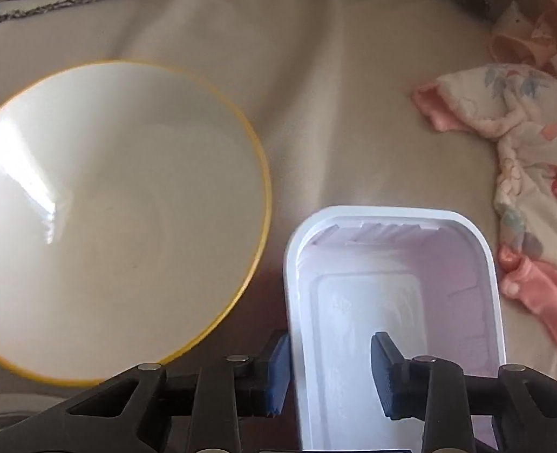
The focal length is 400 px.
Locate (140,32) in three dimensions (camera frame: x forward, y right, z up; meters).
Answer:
(0.282, -0.113, 0.153)

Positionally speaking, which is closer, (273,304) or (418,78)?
(273,304)

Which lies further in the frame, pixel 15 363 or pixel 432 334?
pixel 432 334

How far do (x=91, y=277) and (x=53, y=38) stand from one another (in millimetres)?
220

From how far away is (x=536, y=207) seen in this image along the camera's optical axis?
0.896ft

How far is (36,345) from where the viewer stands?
13.7 centimetres

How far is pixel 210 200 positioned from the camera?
18.3 centimetres

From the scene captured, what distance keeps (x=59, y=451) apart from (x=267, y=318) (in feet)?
0.489

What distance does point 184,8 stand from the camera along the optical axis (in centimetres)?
30.4

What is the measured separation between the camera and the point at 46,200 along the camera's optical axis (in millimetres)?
184

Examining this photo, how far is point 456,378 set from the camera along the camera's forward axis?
0.084 meters

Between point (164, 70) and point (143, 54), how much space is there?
0.359 feet

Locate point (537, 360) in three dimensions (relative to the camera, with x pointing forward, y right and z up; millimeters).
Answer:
(232, 182, -96)

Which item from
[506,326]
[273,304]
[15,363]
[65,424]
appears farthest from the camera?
[506,326]

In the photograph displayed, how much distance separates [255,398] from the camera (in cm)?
9.4

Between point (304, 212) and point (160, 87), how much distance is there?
0.105 m

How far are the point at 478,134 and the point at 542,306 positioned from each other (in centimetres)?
15.4

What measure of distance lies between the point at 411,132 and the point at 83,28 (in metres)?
0.286

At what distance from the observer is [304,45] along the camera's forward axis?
30.1 cm

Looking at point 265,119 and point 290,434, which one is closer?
point 290,434

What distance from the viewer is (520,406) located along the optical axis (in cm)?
6.6

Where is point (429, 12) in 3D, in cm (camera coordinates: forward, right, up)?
(39.9, 16.7, 25.3)

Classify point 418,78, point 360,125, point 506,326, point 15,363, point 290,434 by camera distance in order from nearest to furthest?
point 15,363
point 290,434
point 506,326
point 360,125
point 418,78
